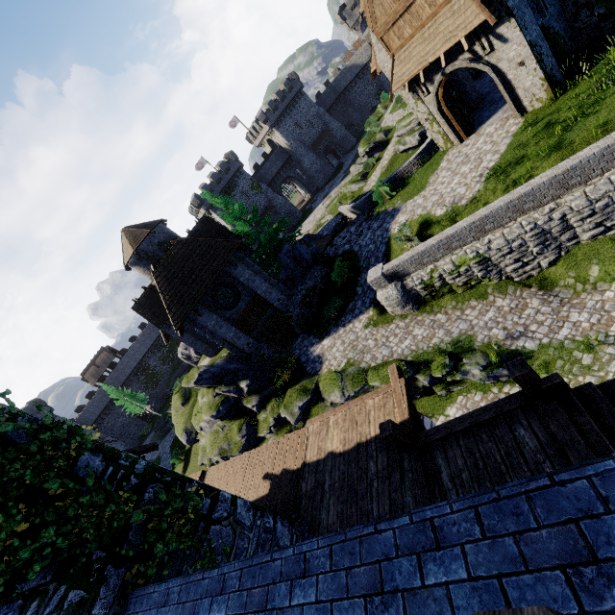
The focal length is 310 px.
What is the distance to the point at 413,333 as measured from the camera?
16.1 m

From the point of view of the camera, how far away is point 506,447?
5969 millimetres

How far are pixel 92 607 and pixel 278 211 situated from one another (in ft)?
194

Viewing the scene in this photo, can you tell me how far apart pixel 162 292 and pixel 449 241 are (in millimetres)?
17066

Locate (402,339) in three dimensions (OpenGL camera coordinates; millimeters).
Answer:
(5026, -1709, -16328)

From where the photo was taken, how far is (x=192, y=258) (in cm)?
2030

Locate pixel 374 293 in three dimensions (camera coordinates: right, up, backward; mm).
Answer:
(4096, 855, -18859)

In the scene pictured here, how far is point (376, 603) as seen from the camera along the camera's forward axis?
242 centimetres

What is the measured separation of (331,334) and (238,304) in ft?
22.0

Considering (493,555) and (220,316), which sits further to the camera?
(220,316)

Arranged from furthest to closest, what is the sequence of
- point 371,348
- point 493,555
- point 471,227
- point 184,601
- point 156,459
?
point 156,459 → point 371,348 → point 471,227 → point 184,601 → point 493,555

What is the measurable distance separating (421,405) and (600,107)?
13.8 metres

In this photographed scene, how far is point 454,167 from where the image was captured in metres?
17.0

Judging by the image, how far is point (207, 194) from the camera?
892 inches

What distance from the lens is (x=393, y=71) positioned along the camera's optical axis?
16.4 meters

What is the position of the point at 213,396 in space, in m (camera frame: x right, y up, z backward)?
(-6.53, -6.19, -21.42)

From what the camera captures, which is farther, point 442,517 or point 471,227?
point 471,227

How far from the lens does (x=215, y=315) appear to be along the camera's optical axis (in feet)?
67.2

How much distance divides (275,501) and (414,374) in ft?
27.6

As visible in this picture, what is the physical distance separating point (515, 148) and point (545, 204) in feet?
11.7

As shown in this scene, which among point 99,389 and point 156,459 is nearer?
point 156,459

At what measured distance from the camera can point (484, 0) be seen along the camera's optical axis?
39.2 feet

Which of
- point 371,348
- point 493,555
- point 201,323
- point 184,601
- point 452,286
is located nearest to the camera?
point 493,555
